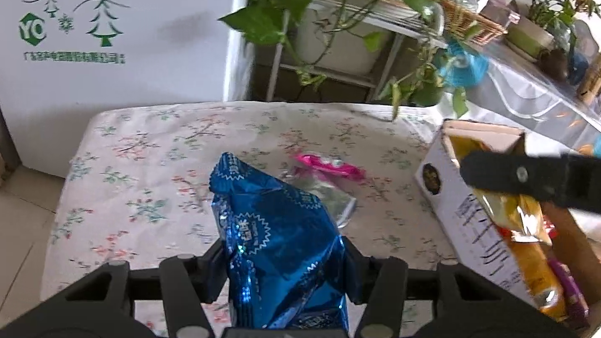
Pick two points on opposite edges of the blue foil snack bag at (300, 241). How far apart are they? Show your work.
Actual size: about 4.8 cm
Edge pixels: (222, 243), (344, 241)
Apparent size = sqrt((344 - 222)^2 + (243 - 241)^2) = 122 px
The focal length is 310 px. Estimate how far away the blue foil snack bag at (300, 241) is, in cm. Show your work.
Depth = focal length * actual size / apparent size = 310 * 4.8 / 122 = 12.2 cm
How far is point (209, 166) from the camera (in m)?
0.331
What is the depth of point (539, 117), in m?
0.509
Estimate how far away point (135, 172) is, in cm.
30.4
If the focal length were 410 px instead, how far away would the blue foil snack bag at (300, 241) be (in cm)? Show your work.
Depth = focal length * actual size / apparent size = 410 * 4.8 / 122 = 16.1 cm
